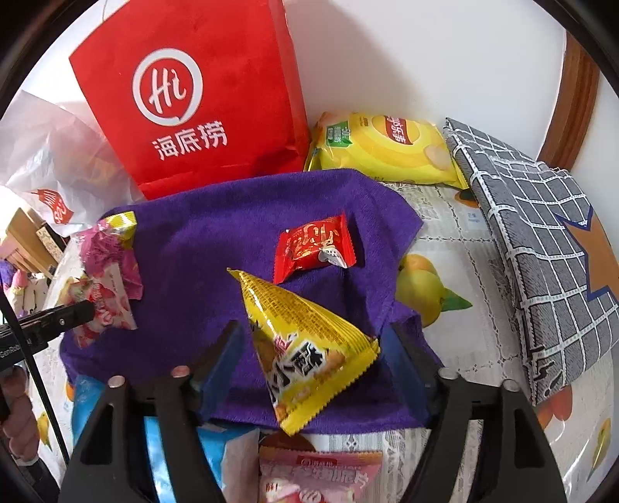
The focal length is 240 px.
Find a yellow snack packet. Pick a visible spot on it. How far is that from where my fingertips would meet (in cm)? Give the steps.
Where the fingertips would meet: pixel (316, 329), depth ≈ 12.9 cm
Yellow snack packet: pixel (310, 353), depth ≈ 11.0 cm
Ahead = object depth - fingertip depth = 11.0 - 12.9 = -1.9 cm
Right of the fingertips ≈ -0.3 cm
Down from the fingertips ≈ 0.7 cm
Distance = sqrt(ahead^2 + right^2 + down^2) = sqrt((-1.9)^2 + (-0.3)^2 + 0.7^2) = 2.0 cm
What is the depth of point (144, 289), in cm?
20.4
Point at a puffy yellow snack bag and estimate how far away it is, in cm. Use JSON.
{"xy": [390, 149], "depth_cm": 22.7}
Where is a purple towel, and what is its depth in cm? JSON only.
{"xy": [198, 233], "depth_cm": 23.6}
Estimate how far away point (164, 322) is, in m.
0.182
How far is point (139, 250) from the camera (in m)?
0.232
